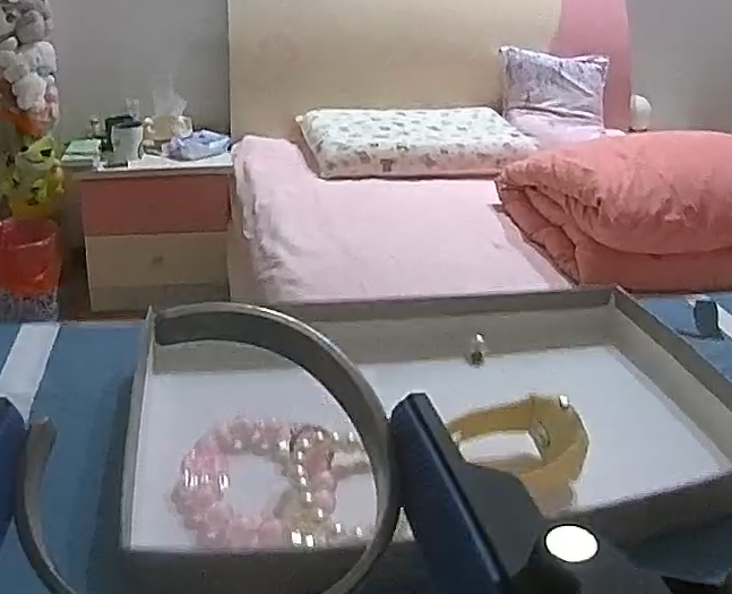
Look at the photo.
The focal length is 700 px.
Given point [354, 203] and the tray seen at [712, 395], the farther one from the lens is point [354, 203].
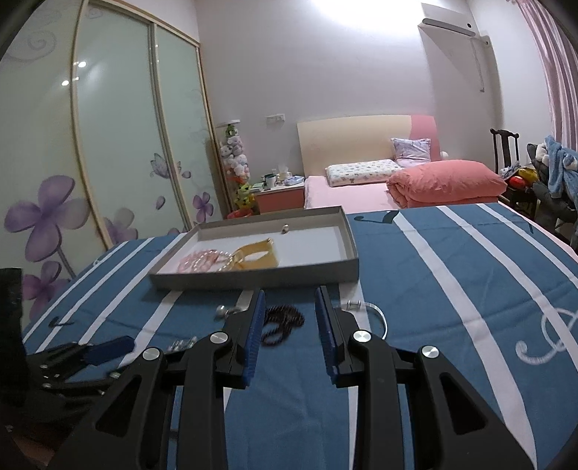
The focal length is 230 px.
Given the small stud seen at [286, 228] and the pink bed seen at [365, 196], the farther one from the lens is the pink bed.
